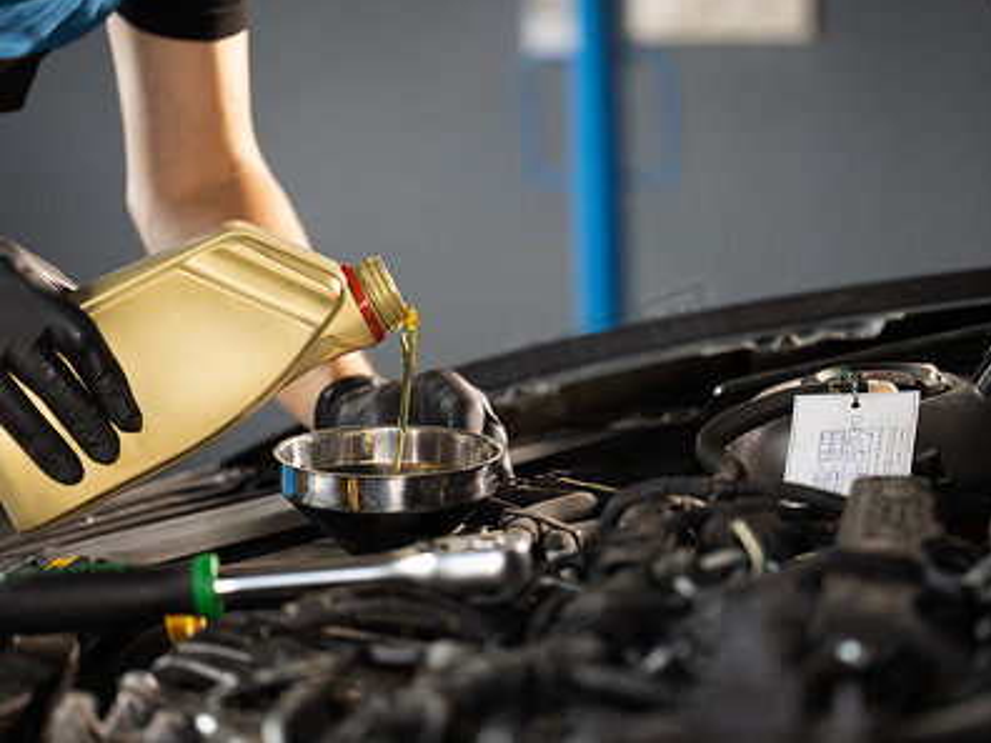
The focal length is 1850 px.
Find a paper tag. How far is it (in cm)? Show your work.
Position in the image: (852, 439)
Edge pixels: (787, 456), (917, 421)
Apparent span = sqrt((917 - 787)^2 + (456 - 421)^2) = 135 px
Actual span ≈ 7.5 cm
Depth = focal length * actual span / apparent span = 1850 * 7.5 / 135 = 102.8 cm
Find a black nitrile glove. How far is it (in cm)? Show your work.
Position in the image: (424, 406)
Edge pixels: (321, 394), (504, 426)
Apparent span = sqrt((504 - 321)^2 + (426 - 394)^2) = 186 px
Actual span ≈ 12.2 cm
Depth = focal length * actual span / apparent span = 1850 * 12.2 / 186 = 121.3 cm
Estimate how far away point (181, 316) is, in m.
1.078
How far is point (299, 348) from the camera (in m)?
1.088
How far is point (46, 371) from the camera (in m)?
1.089
